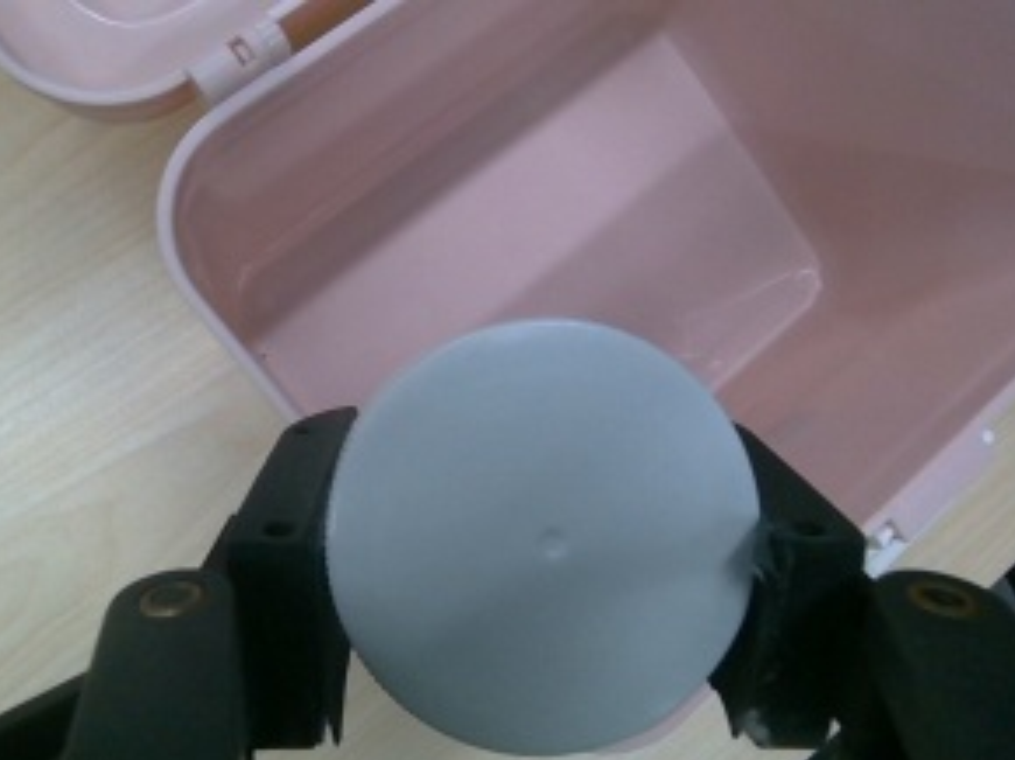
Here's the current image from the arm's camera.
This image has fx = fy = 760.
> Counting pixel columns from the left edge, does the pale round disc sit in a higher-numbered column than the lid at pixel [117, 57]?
yes
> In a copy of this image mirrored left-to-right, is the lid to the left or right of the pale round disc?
right
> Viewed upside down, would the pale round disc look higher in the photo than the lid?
yes
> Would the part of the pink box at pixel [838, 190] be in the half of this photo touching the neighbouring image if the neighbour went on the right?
yes
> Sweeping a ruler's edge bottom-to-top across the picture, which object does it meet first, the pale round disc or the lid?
the pale round disc
